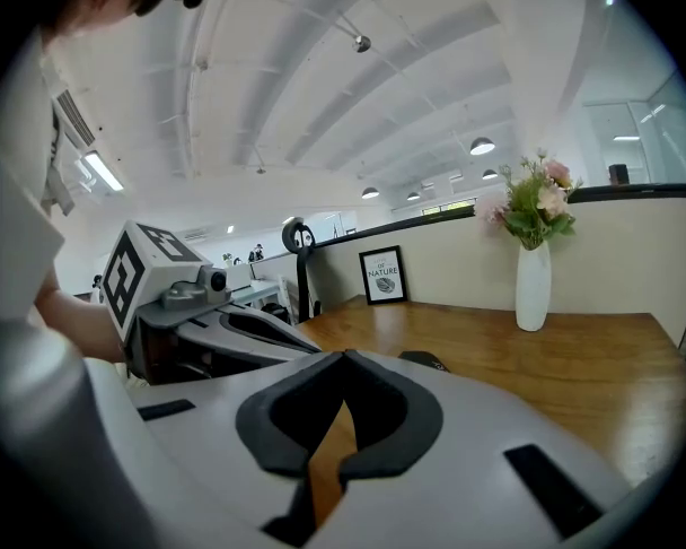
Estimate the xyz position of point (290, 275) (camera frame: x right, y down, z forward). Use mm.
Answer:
(-447, 7, 1420)

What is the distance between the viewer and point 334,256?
0.878 meters

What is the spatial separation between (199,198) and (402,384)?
504.9 cm

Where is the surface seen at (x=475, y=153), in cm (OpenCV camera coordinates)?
(255.9, -232.3, 231.0)

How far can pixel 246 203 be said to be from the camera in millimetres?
3876

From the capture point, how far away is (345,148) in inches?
148.64

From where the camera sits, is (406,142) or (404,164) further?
(404,164)

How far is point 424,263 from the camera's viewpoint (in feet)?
1.704

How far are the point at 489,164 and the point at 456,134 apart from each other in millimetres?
1685

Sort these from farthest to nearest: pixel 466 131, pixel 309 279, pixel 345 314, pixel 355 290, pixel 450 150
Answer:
pixel 450 150 > pixel 466 131 > pixel 309 279 > pixel 355 290 > pixel 345 314

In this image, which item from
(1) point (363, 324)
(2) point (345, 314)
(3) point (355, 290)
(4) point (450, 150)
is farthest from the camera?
(4) point (450, 150)

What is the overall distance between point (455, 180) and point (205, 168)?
708.8 cm

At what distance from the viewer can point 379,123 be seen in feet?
9.695

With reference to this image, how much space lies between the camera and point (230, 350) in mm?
92

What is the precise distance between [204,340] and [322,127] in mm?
4290

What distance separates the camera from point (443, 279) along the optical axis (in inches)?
18.78

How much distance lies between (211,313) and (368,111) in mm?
4197

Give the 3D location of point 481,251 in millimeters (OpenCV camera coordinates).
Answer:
(371, -59, 378)

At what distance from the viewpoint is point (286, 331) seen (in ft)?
0.462

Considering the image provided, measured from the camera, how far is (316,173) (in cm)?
462.8

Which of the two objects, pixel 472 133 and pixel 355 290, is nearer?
pixel 355 290

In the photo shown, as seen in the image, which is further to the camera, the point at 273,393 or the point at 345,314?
the point at 345,314

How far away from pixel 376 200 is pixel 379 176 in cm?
82.2
